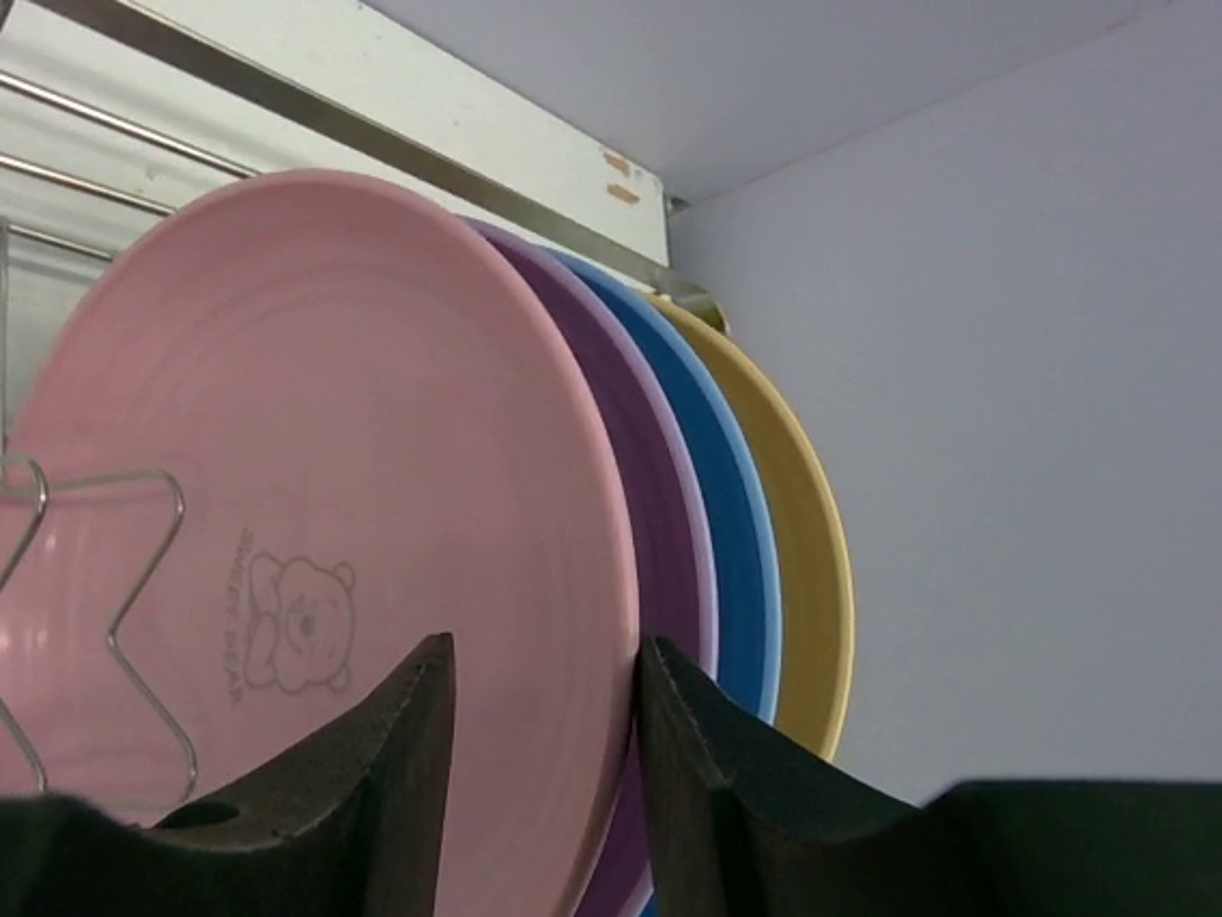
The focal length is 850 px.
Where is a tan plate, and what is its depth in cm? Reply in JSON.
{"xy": [812, 554], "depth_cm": 20.8}
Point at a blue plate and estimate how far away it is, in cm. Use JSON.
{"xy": [736, 504], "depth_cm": 17.7}
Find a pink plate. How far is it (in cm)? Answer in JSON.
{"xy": [362, 403], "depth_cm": 18.7}
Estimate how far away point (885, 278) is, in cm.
51.2
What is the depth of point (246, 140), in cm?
32.3
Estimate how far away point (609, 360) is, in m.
0.169
